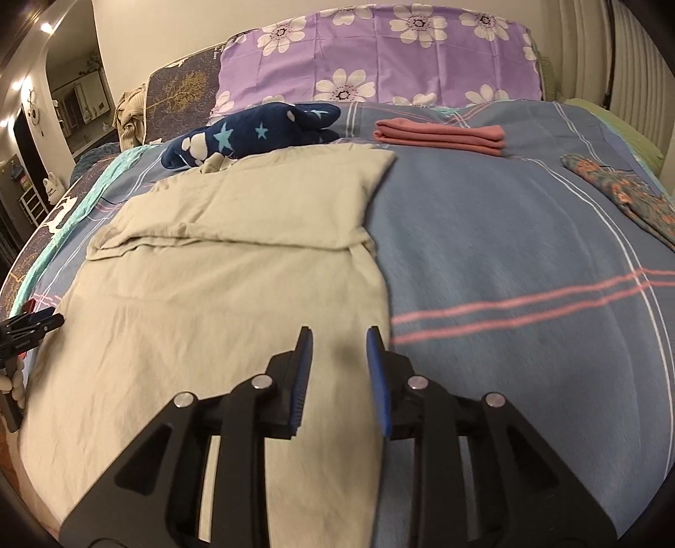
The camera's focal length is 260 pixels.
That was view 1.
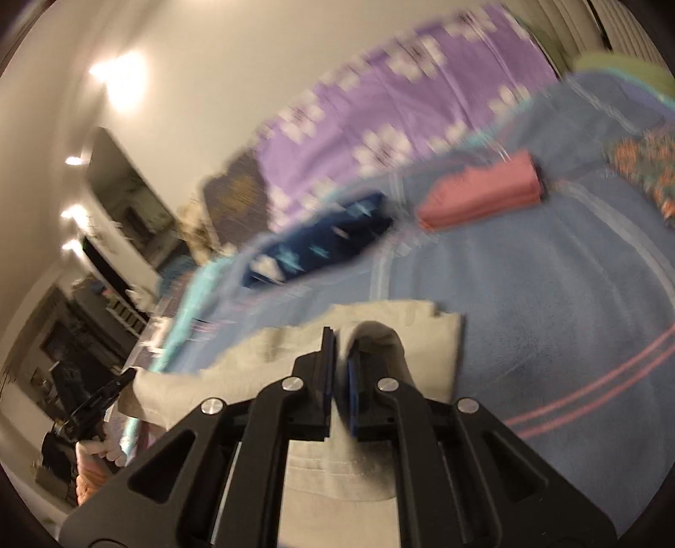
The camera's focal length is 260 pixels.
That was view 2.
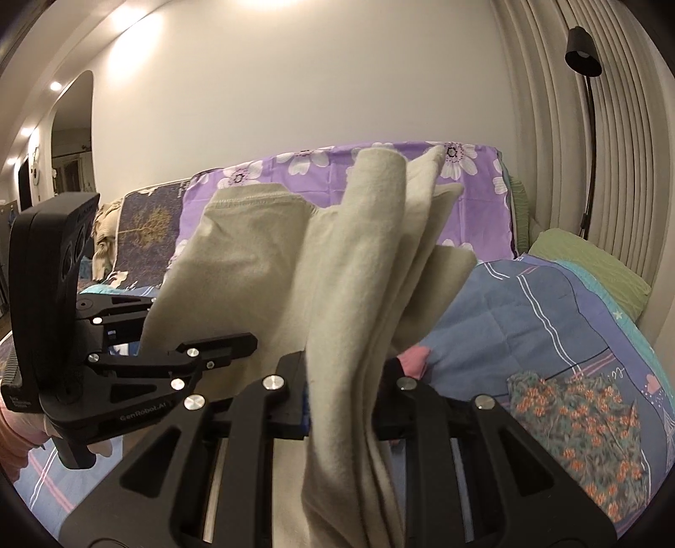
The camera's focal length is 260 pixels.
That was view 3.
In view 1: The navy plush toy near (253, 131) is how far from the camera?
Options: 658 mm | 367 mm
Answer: 367 mm
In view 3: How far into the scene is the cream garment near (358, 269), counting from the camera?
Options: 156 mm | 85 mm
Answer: 85 mm
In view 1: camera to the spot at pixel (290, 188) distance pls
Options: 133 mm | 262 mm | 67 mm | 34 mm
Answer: 262 mm
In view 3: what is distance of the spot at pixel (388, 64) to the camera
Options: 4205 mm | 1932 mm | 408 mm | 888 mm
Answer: 888 mm
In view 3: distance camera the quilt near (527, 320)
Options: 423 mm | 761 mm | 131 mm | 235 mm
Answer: 423 mm
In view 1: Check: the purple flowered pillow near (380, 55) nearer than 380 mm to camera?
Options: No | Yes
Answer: No
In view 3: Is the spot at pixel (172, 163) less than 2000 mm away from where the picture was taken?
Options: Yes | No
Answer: Yes
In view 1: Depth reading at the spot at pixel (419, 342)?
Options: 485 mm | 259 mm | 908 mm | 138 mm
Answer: 138 mm
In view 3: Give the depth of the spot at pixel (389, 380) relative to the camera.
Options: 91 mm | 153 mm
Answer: 91 mm
